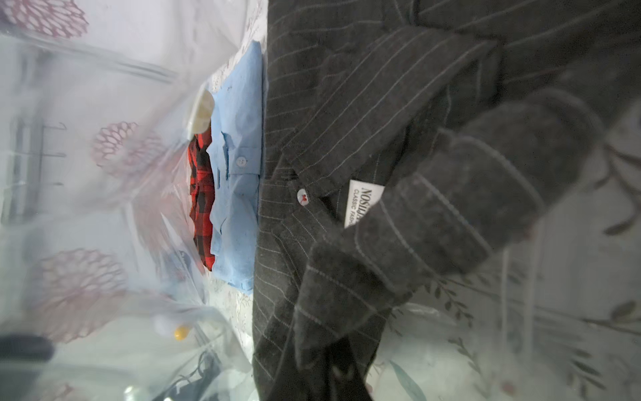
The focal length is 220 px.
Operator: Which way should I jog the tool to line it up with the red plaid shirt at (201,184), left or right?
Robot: left
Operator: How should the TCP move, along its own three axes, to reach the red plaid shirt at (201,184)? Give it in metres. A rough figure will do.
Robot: 0.23 m left / 0.09 m down / 0.33 m forward
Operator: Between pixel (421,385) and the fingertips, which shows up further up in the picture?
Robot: the fingertips
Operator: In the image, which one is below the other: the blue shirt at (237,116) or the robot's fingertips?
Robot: the robot's fingertips
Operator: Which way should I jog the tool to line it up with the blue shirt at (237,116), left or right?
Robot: left
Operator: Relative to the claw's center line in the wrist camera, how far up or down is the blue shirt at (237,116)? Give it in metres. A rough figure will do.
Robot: 0.05 m up
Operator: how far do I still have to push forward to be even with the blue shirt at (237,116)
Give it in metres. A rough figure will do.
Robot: approximately 0.24 m
